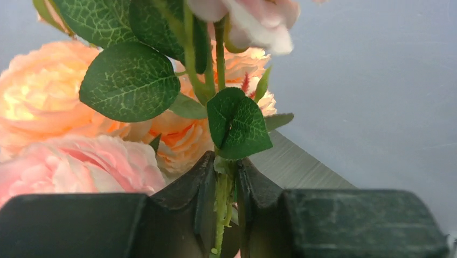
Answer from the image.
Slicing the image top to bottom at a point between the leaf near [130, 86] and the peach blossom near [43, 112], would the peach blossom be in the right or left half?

left

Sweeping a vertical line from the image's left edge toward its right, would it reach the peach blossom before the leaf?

yes

